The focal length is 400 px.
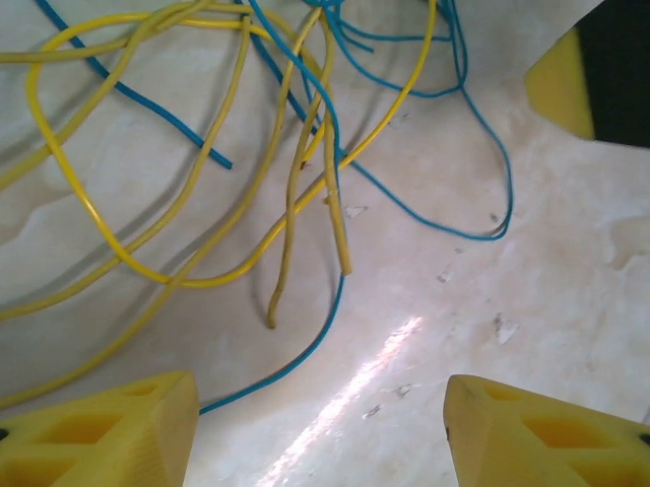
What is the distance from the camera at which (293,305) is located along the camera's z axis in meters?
0.16

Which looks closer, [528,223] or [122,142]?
[122,142]

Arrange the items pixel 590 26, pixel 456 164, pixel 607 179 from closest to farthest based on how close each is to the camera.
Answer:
pixel 590 26 → pixel 456 164 → pixel 607 179

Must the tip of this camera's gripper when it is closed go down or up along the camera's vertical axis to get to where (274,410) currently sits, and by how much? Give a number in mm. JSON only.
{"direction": "down", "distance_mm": 28}

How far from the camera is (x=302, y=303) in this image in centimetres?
16.2

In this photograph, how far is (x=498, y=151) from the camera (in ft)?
0.69

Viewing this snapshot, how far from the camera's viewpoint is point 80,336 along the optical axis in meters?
0.13

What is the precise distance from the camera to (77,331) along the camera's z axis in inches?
5.27

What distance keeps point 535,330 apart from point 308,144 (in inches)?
5.78

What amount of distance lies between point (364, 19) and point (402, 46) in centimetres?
2.3

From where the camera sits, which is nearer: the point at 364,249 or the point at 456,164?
the point at 364,249

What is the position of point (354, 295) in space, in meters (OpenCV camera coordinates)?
(0.016, 0.021, 0.170)

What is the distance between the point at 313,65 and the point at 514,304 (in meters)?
0.15

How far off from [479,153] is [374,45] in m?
0.08

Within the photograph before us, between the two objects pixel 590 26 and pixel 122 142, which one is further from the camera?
pixel 122 142

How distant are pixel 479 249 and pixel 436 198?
0.111 ft

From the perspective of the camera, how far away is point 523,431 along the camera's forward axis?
0.07 meters

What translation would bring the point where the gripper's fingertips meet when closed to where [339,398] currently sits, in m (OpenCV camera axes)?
(0.008, 0.027, 0.068)

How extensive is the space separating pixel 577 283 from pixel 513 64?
12.7 centimetres

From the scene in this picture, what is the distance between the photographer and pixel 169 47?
15.8cm

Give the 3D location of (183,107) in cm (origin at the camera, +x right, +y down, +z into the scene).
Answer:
(-5.3, -5.5, 15.6)

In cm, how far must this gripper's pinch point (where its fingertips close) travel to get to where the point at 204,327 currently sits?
6.9

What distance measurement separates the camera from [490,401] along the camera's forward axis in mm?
76

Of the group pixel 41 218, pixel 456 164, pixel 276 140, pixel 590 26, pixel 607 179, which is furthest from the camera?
pixel 607 179

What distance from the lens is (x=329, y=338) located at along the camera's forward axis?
164mm

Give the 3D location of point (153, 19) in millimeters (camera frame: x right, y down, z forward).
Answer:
(-64, -88, 153)

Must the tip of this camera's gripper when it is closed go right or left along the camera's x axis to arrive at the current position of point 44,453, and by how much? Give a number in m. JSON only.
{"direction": "left", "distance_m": 0.042}
